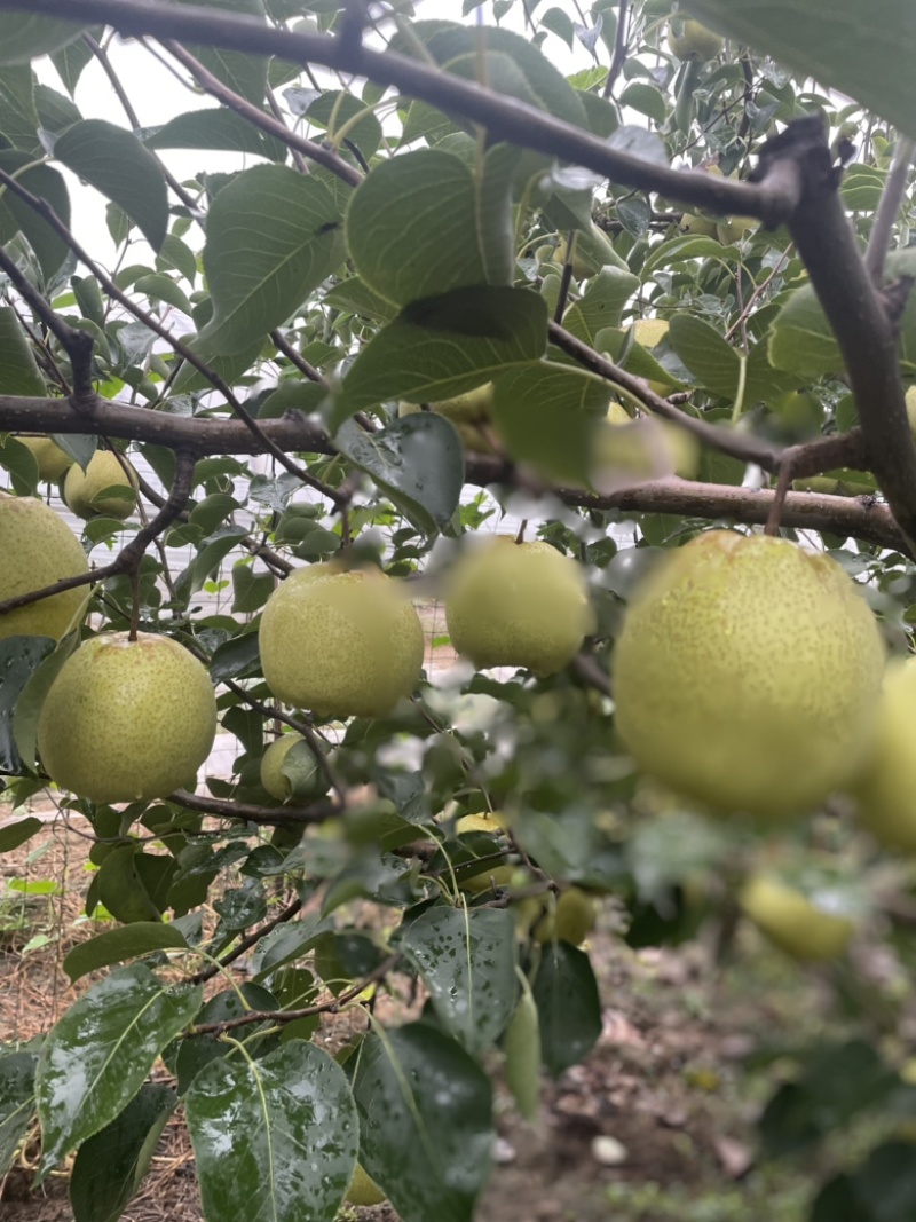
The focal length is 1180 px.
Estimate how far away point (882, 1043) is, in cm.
25.5
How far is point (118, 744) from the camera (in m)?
0.681
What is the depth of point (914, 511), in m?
0.377
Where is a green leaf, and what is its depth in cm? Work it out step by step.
Position in the image: (104, 1054)
Opposite edges: (40, 1173), (158, 980)
Apparent span = sqrt((158 - 40)^2 + (1173 - 980)^2) = 226 px
Physical span: about 11.1 cm
Depth = focal length * physical span / apparent span = 1180 * 11.1 / 226 = 58.0 cm
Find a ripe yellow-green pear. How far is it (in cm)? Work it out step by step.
Position in the image: (748, 675)
Opposite edges: (709, 533), (789, 814)
Apparent span = sqrt((789 - 709)^2 + (814 - 533)^2) = 292 px
Physical span: about 8.3 cm
Depth = focal length * physical span / apparent span = 1180 * 8.3 / 292 = 33.5 cm
